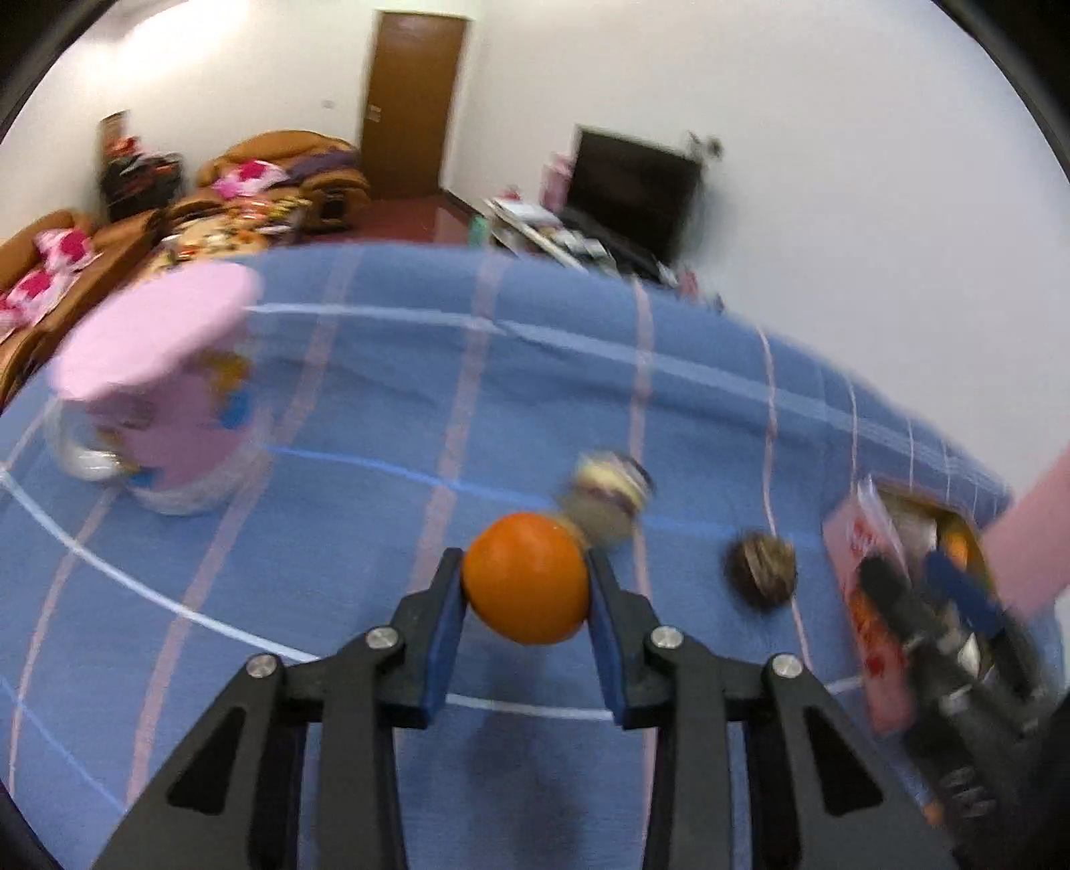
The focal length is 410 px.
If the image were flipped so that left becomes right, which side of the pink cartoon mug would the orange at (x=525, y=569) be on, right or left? Left
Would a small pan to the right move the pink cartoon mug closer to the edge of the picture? Yes
